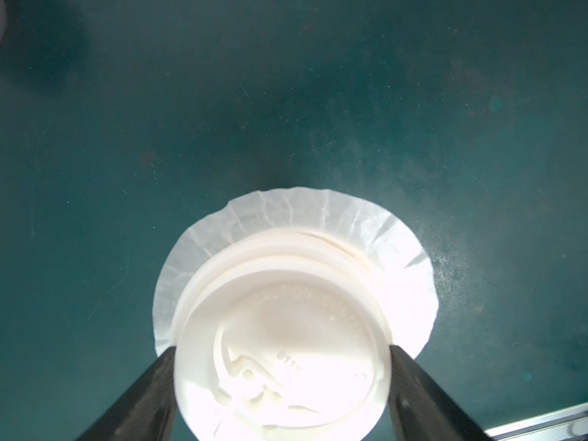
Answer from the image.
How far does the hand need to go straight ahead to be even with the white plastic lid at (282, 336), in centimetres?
about 0.9 centimetres
